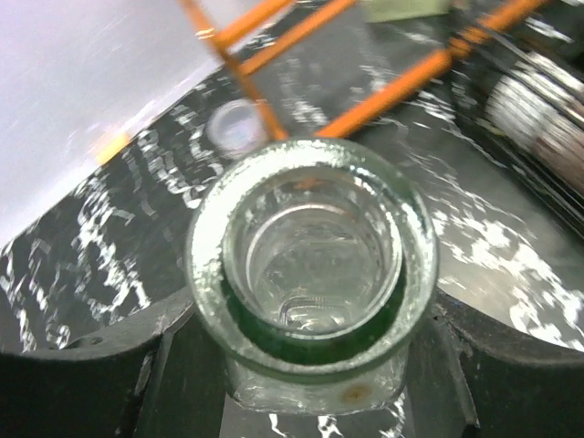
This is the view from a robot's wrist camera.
Which would the camera see as farther away: the spot at pixel [416, 170] or the spot at pixel [77, 199]?
a. the spot at pixel [77, 199]
b. the spot at pixel [416, 170]
Answer: a
Which would the camera see as farther away: the spot at pixel [566, 140] or the spot at pixel [190, 353]?
a. the spot at pixel [566, 140]
b. the spot at pixel [190, 353]
Answer: a
Which would the camera see as farther away: the spot at pixel [296, 158] or the spot at pixel [115, 43]?
a. the spot at pixel [115, 43]
b. the spot at pixel [296, 158]
Answer: a
